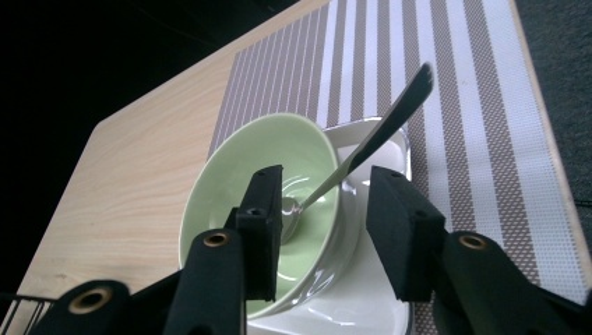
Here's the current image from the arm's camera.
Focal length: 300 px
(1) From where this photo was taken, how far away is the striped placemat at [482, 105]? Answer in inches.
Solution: 7.3 in
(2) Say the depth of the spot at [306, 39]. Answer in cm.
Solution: 33.2 cm
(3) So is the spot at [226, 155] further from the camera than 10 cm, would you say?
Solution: yep
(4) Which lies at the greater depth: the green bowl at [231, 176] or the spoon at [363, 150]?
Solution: the green bowl
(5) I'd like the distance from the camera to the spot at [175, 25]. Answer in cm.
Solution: 145.6 cm
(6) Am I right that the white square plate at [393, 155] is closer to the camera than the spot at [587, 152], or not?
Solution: yep
